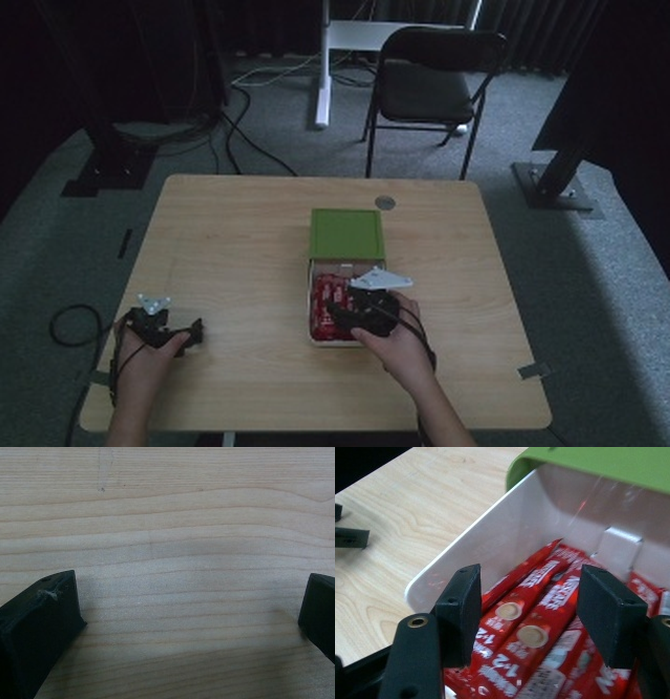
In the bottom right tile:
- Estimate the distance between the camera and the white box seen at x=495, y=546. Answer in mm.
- 155 mm.
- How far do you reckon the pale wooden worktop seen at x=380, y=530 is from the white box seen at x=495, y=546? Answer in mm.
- 243 mm.
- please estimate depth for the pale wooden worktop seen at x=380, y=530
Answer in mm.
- 324 mm.
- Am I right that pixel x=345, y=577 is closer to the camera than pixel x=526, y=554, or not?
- No.
